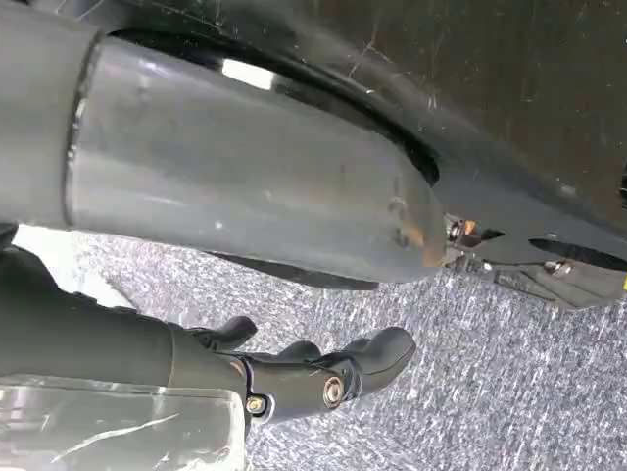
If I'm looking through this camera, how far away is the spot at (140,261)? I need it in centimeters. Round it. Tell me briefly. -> Relative to the camera, the spot at (140,261) sits at a depth of 120 cm.
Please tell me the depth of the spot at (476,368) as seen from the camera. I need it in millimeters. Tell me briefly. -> The range from the camera to the spot at (476,368) is 635 mm.
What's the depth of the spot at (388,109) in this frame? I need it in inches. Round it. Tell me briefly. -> From the lens, the spot at (388,109) is about 4 in away.
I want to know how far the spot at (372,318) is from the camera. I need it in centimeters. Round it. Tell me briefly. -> In camera coordinates, the spot at (372,318) has a depth of 75 cm.
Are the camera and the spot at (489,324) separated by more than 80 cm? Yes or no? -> No.
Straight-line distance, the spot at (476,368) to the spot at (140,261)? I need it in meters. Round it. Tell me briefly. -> The estimated distance from the spot at (140,261) to the spot at (476,368) is 0.94 m.
